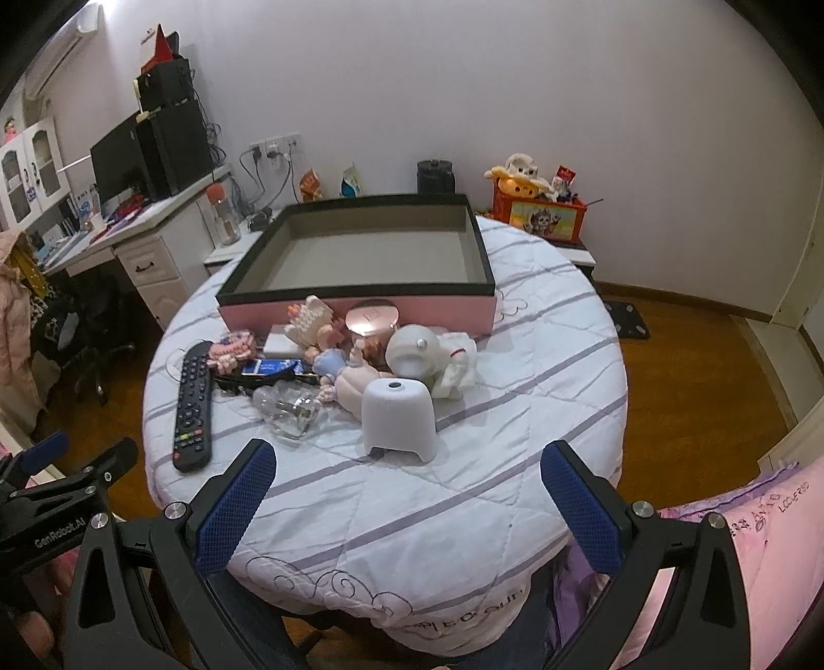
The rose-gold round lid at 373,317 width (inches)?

1.8 in

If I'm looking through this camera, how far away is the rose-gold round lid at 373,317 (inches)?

10.3 in

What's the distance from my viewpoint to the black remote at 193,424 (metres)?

0.235 m

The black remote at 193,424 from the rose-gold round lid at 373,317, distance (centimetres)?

19.1 cm

